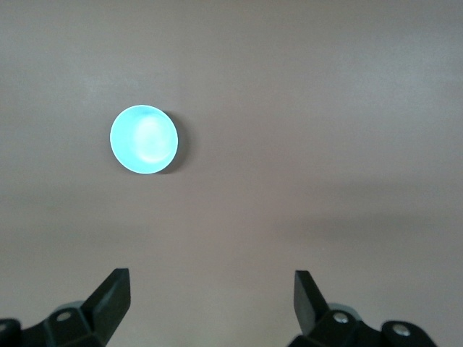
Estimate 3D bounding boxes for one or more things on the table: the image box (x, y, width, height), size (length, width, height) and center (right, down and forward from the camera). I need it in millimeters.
1. light blue bowl: [110, 105, 68, 69]; [119, 108, 37]; [-156, -61, 510] mm

